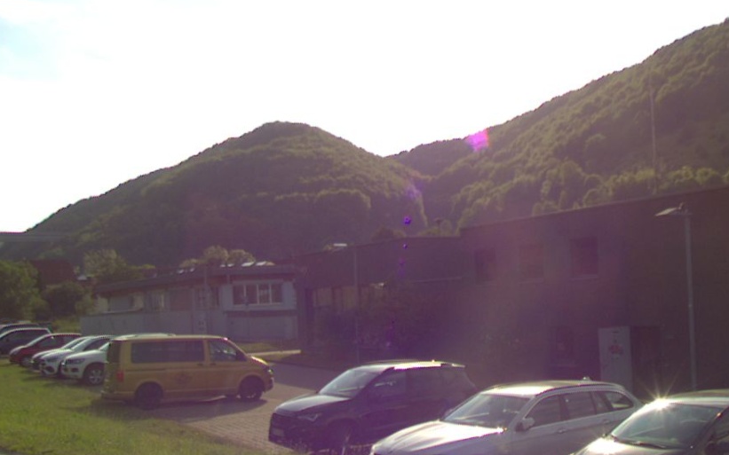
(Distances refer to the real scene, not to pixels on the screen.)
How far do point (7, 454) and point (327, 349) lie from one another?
28349 millimetres

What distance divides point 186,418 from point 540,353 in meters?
12.5

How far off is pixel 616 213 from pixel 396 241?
12.5m

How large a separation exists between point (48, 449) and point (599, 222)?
68.0 feet

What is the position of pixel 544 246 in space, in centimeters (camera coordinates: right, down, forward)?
(603, 63, 2935)

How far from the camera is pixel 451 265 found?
123ft

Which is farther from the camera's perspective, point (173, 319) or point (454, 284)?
point (173, 319)

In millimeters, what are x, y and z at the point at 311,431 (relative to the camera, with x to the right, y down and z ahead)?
(-924, 3510, 15483)

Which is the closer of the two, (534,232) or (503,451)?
(503,451)

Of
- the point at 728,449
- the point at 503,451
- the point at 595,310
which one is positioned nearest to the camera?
the point at 728,449

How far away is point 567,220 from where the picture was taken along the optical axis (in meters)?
28.4

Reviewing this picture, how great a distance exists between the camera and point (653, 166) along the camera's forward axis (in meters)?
39.7

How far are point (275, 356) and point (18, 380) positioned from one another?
15011mm

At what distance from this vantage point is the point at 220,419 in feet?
74.0

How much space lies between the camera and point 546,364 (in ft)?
96.4

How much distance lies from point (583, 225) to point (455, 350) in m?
8.34

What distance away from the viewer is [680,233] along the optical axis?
80.6 ft

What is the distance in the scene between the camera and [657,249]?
25.2 m

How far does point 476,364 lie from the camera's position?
106 ft

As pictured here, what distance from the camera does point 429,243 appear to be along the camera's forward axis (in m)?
36.9

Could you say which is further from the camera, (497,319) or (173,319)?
(173,319)

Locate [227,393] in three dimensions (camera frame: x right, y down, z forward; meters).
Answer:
(-3.90, 4.62, 25.16)

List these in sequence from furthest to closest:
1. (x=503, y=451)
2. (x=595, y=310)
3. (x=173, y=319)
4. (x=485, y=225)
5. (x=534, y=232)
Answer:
1. (x=173, y=319)
2. (x=485, y=225)
3. (x=534, y=232)
4. (x=595, y=310)
5. (x=503, y=451)
